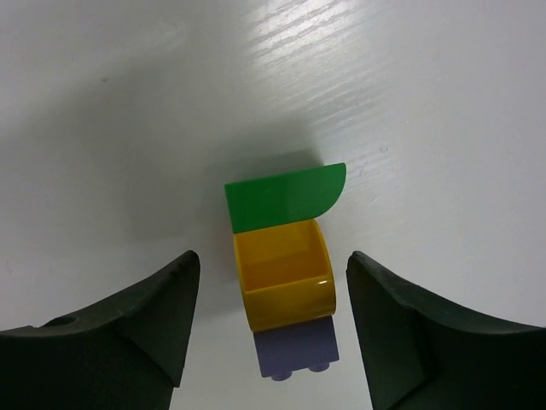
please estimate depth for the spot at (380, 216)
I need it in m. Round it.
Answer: 0.18 meters
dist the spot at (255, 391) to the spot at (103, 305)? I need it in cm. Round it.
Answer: 17 centimeters
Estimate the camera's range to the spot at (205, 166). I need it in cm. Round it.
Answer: 15 centimeters
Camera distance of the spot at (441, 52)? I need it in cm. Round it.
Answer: 14 centimeters
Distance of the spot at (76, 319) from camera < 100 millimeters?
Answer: yes
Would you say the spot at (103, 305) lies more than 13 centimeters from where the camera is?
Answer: no
